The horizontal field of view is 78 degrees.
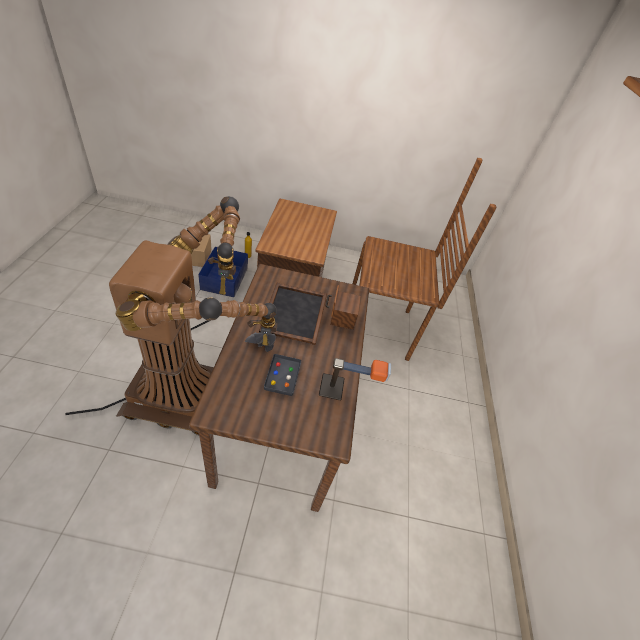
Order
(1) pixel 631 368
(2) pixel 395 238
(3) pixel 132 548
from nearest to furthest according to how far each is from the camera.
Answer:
(1) pixel 631 368 < (3) pixel 132 548 < (2) pixel 395 238

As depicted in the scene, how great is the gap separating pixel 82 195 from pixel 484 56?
12.102 ft

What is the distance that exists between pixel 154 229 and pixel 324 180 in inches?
66.20

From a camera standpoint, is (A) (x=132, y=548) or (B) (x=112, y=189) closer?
(A) (x=132, y=548)

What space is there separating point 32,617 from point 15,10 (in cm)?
372.2

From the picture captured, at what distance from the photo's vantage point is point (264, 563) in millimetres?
2020

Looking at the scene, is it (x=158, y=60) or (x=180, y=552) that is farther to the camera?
(x=158, y=60)

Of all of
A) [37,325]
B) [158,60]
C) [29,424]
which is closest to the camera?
[29,424]

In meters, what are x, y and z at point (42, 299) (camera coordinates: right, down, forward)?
(-2.107, -0.156, 2.964)

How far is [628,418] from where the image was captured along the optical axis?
163.9 cm

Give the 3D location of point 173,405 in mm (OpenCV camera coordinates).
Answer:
(-869, 507, 2316)

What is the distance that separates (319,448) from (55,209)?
3.39m

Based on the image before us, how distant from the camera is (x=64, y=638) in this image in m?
1.72

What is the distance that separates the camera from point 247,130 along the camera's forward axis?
3.28 m

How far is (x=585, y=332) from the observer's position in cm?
202.0

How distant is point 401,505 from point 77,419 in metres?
2.03

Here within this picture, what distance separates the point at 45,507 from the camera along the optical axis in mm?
2045

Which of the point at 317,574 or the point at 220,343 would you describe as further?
the point at 220,343

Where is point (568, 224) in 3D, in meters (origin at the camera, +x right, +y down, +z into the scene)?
(1.519, -0.584, 2.387)

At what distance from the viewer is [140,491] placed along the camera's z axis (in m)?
2.16

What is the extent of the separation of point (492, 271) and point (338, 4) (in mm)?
2295

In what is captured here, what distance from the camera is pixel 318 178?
348.3 centimetres

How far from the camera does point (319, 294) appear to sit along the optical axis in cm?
225.9
